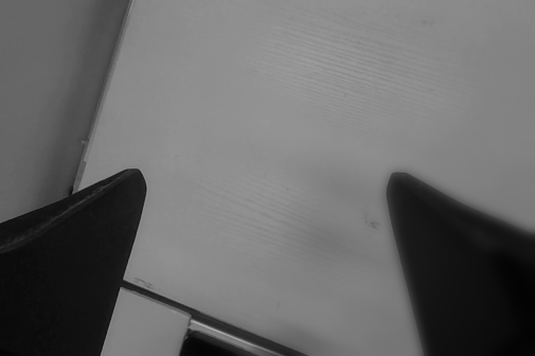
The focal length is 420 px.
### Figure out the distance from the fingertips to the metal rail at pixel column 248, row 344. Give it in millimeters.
308

